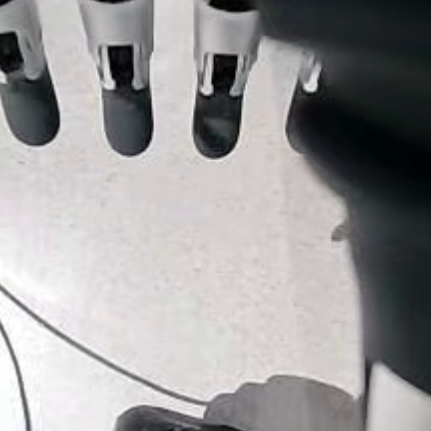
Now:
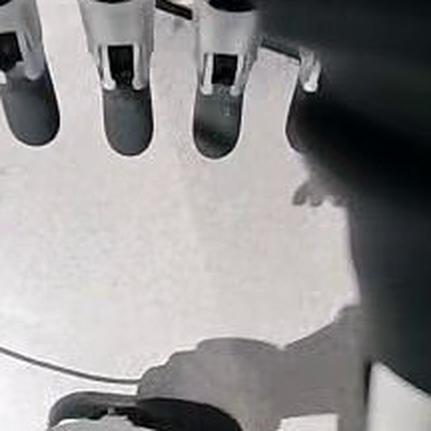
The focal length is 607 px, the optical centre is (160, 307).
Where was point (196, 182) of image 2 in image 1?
[299, 217]
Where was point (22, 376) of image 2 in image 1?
[104, 381]
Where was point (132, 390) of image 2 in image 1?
[200, 412]
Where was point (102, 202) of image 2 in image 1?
[202, 223]
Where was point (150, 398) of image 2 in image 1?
[217, 424]
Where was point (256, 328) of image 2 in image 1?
[335, 372]
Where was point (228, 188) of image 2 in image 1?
[330, 228]
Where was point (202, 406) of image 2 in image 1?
out of view
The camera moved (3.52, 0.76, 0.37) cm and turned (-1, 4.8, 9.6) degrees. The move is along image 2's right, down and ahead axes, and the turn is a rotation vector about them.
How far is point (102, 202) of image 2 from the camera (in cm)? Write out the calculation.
In image 1: (202, 223)
Lens distortion: small
With the camera's turn undone = (202, 223) rotated by (1, -4.8, -9.6) degrees = (136, 211)
Parallax in x = 136 - 102 = 34 px
Pixels from centre = 136 - 160 = -24 px
Depth = (focal length × move right - pixels from centre × move ahead) / parallax = (607 × 3.52 - (-24) × 0.37) / 34 = (2136.64 - (-8.88)) / 34 = 2145.52 / 34 = 63.1 cm
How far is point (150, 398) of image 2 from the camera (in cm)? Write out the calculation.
In image 1: (217, 424)
Lens distortion: small
With the camera's turn undone = (217, 424) rotated by (1, -4.8, -9.6) degrees = (184, 406)
Parallax in x = 184 - 150 = 34 px
Pixels from centre = 184 - 160 = 24 px
Depth = (focal length × move right - pixels from centre × move ahead) / parallax = (607 × 3.52 - 24 × 0.37) / 34 = (2136.64 - 8.88) / 34 = 2127.76 / 34 = 62.6 cm
